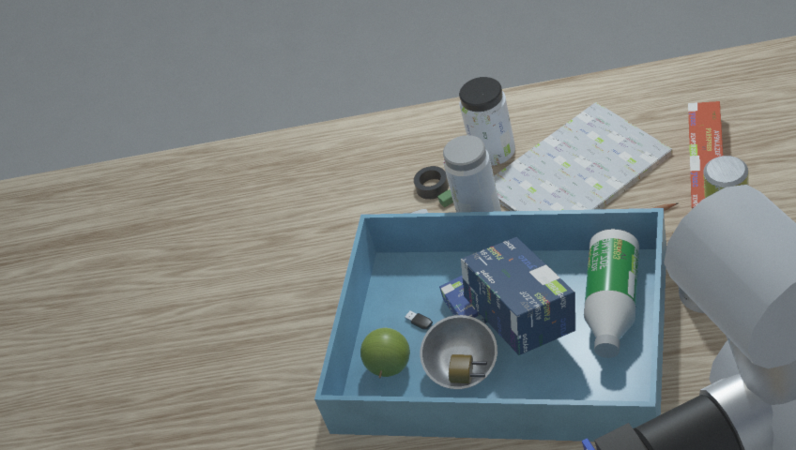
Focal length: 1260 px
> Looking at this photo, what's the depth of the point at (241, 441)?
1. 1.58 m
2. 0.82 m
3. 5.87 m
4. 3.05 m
1
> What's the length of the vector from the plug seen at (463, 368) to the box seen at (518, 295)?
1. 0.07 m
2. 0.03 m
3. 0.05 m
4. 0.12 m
4
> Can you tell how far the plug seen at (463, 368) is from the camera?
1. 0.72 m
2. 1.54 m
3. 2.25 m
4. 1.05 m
2
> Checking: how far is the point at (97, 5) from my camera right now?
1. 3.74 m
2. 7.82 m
1
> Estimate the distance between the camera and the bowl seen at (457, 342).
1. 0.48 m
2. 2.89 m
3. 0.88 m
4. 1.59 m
4
